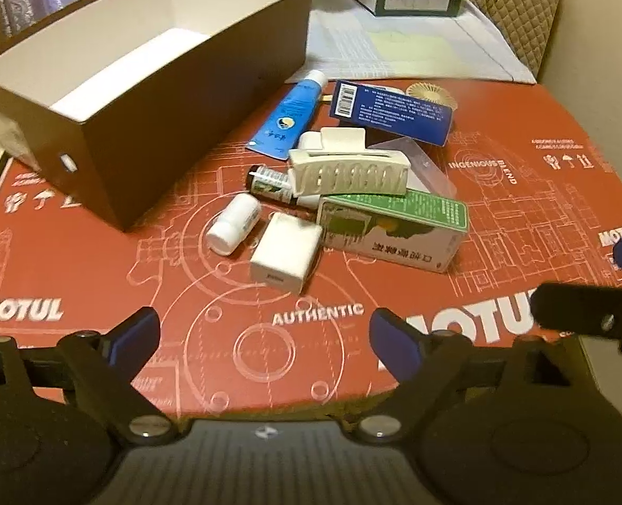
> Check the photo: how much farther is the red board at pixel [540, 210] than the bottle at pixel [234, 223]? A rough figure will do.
79 mm.
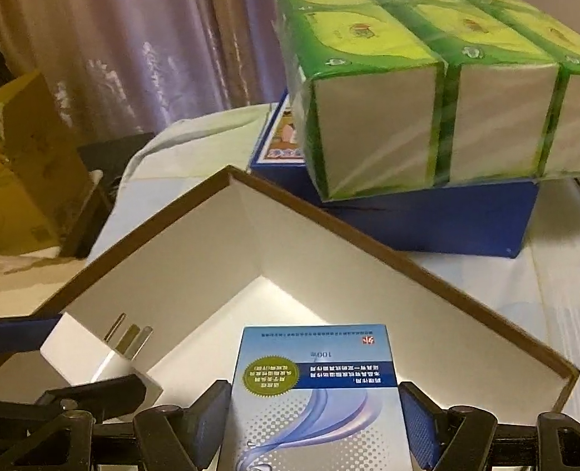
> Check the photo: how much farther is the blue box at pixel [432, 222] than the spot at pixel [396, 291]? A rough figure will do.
96 mm.
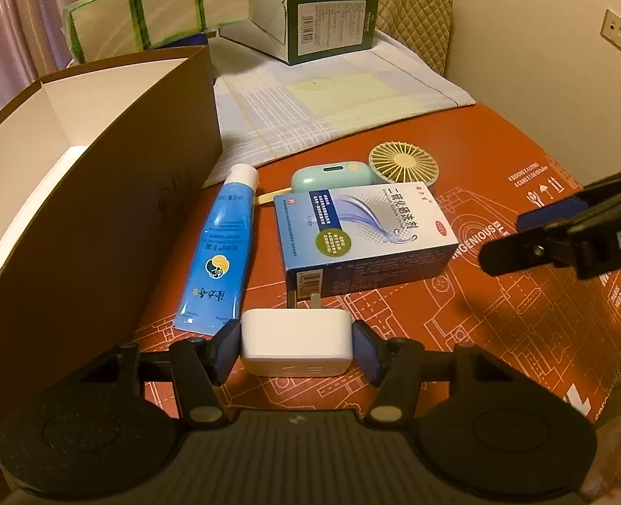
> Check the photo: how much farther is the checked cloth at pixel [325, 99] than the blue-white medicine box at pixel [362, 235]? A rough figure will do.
168 mm.
